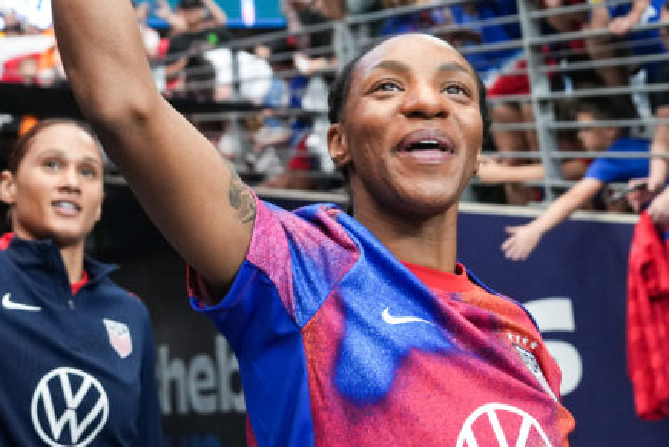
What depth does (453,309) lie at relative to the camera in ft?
5.19

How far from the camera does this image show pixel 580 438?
19.7 ft

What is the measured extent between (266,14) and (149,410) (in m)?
25.8

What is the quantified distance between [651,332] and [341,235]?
4174mm

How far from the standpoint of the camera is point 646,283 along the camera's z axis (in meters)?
5.40

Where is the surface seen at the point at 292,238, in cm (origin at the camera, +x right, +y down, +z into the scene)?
(-6, 2, 153)

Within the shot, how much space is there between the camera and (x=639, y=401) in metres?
5.46

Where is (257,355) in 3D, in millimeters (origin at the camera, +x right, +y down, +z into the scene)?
(-103, 173, 1510)

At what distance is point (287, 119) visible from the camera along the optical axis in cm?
831

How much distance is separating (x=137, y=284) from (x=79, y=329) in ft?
24.9

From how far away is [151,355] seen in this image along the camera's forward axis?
9.53 feet

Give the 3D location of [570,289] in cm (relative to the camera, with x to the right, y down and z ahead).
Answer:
(118, 33, 609)

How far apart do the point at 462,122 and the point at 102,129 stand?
606mm

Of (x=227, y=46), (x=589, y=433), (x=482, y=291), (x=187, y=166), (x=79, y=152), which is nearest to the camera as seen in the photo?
(x=187, y=166)

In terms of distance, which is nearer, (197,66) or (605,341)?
(605,341)

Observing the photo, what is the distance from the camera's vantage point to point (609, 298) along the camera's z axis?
19.3ft

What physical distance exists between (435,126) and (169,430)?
853 centimetres

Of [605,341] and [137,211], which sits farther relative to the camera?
[137,211]

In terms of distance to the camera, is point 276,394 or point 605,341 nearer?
point 276,394

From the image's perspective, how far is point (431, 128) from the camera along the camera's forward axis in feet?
5.48

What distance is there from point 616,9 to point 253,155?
3.36 metres

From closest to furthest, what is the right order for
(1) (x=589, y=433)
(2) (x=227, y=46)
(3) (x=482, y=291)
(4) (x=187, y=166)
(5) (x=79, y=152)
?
(4) (x=187, y=166) < (3) (x=482, y=291) < (5) (x=79, y=152) < (1) (x=589, y=433) < (2) (x=227, y=46)

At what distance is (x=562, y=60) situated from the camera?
6.91 meters
